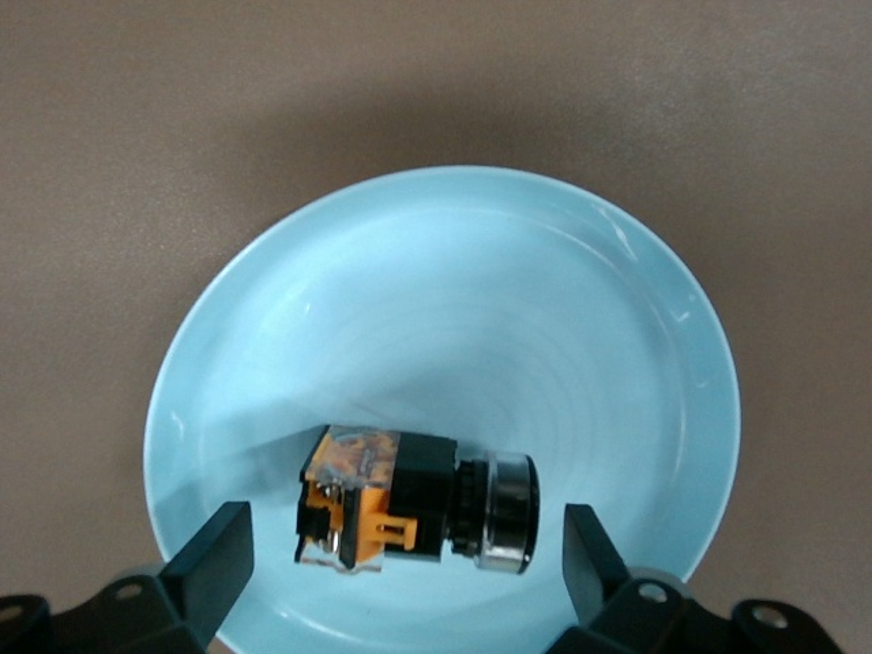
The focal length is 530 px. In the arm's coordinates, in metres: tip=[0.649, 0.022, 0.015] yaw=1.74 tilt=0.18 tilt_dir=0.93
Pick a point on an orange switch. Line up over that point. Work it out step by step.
Orange switch: at (410, 497)
Where the gripper would land: (407, 532)
Gap right in the picture ≈ 0.001 m
Gap up in the picture ≈ 0.022 m
Picture right, in the arm's axes = (cos(yaw), sin(yaw)) = (cos(1.74), sin(1.74)) = (-0.168, 0.986)
Picture up, in the arm's axes = (-sin(yaw), cos(yaw)) = (-0.986, -0.168)
Move = gap right × picture right + gap up × picture up = 0.001 × (-0.168, 0.986) + 0.022 × (-0.986, -0.168) = (-0.022, -0.003) m
Target = tip + move = (0.649, 0.022) + (-0.022, -0.003) = (0.627, 0.019) m
Distance to move = √((-0.022)² + (-0.003)²) = 0.022 m
Lined up to begin with (within 0.02 m)? 0.022 ≥ 0.02, so no
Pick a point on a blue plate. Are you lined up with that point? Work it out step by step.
Blue plate: at (545, 314)
Where the gripper would land: (407, 532)
Gap right in the picture ≈ 0.048 m
Gap up in the picture ≈ 0.065 m
Picture right, in the arm's axes = (cos(yaw), sin(yaw)) = (cos(1.74), sin(1.74)) = (-0.168, 0.986)
Picture up, in the arm's axes = (-sin(yaw), cos(yaw)) = (-0.986, -0.168)
Move = gap right × picture right + gap up × picture up = 0.048 × (-0.168, 0.986) + 0.065 × (-0.986, -0.168) = (-0.072, 0.036) m
Target = tip + move = (0.649, 0.022) + (-0.072, 0.036) = (0.577, 0.058) m
Distance to move = √((-0.072)² + 0.036²) = 0.080 m
Lined up (within 0.02 m)? 0.080 ≥ 0.02, so no
